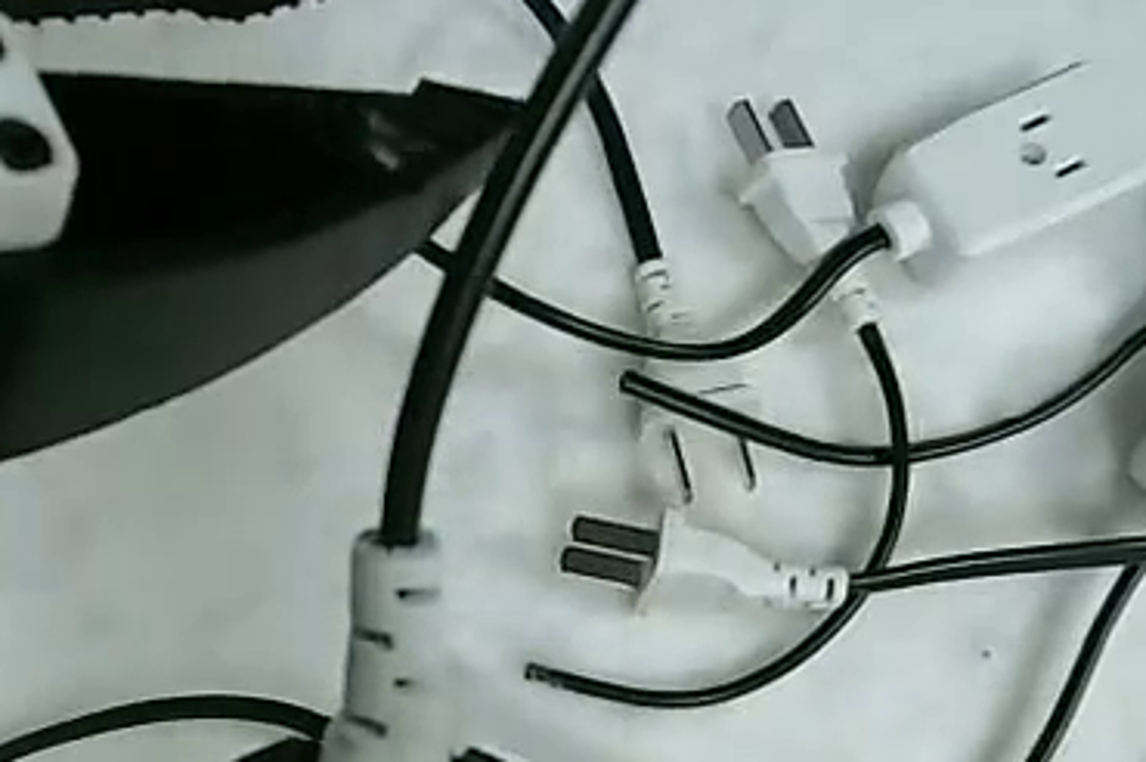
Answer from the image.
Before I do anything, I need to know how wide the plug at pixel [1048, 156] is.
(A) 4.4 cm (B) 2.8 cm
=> B
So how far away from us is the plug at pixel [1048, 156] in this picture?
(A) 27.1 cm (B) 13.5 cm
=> A
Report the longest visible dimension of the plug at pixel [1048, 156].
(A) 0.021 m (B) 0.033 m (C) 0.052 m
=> C
